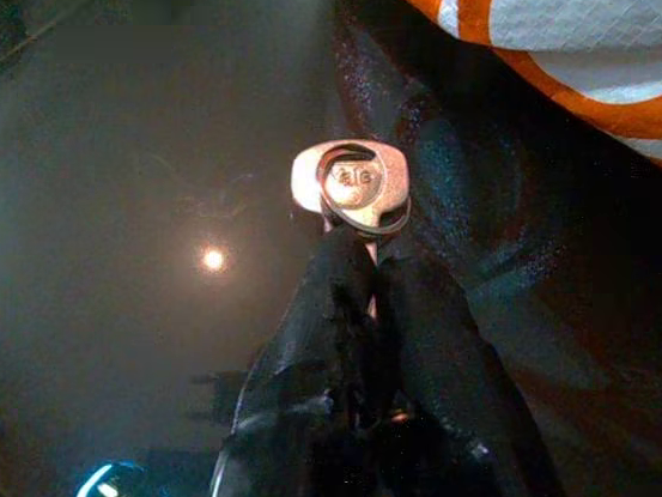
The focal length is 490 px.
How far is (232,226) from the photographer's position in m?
0.165

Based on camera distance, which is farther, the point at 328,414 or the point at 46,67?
the point at 46,67

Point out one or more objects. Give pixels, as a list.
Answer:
- ring (351, 185)

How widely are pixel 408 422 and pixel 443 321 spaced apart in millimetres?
16

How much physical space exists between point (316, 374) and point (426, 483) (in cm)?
2.0

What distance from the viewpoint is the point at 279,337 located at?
7.2 cm

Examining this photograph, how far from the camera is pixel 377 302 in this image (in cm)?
8.5

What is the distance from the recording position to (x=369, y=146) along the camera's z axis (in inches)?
4.46

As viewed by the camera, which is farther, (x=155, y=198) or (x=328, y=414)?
(x=155, y=198)

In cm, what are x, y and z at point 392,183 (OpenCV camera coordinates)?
(1.4, -1.5, 10.9)

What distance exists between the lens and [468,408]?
61mm

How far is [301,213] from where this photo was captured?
11.3 centimetres

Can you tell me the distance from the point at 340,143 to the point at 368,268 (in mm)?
38

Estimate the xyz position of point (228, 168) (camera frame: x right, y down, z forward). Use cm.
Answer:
(-3.7, -2.9, 17.0)

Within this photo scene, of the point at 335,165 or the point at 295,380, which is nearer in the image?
the point at 295,380

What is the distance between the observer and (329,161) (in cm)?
11.1

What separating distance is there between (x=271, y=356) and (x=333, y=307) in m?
0.011

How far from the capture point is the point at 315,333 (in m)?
0.068
